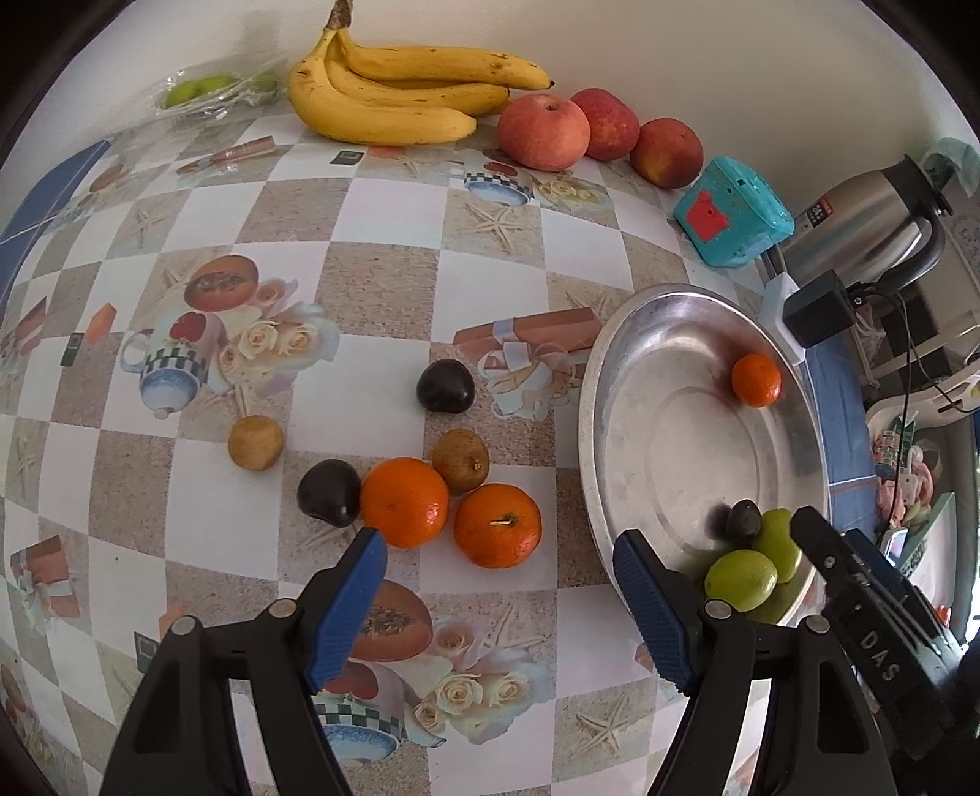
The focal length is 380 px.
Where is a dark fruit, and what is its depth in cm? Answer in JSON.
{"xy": [447, 388], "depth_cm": 16.5}
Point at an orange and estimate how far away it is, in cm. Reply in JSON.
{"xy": [403, 496], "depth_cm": 13.7}
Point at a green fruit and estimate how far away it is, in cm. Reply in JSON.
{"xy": [740, 578], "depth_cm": 16.9}
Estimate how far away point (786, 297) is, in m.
0.265
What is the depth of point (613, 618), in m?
0.175
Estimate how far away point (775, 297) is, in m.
0.273
